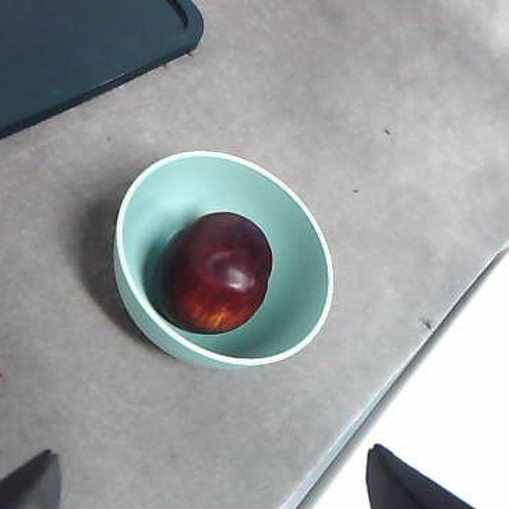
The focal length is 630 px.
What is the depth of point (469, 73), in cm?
57.4
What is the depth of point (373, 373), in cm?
40.0
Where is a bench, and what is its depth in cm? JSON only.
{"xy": [10, 340], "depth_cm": 31.5}
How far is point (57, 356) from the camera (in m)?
0.322
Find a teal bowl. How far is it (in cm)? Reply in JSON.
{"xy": [296, 333], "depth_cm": 33.4}
